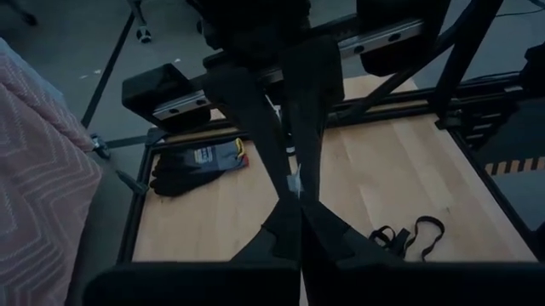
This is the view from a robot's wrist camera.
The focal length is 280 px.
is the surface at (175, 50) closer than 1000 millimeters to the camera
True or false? false
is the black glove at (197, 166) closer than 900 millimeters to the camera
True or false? true
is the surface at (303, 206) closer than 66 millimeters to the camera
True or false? false
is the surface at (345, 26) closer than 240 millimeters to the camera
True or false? true
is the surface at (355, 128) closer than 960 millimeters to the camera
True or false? true
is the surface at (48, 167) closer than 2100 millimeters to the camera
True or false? true
